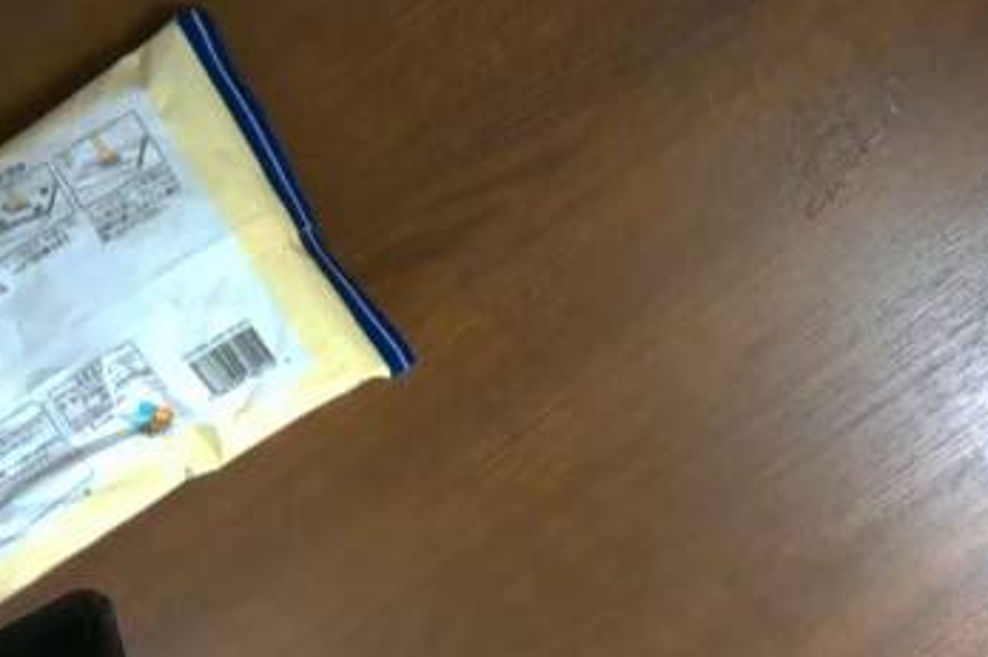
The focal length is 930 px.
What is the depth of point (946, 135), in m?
0.34
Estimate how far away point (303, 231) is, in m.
0.31
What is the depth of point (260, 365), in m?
0.31
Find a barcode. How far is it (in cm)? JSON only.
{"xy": [240, 356], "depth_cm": 30.9}
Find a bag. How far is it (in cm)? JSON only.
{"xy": [101, 314], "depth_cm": 30.2}
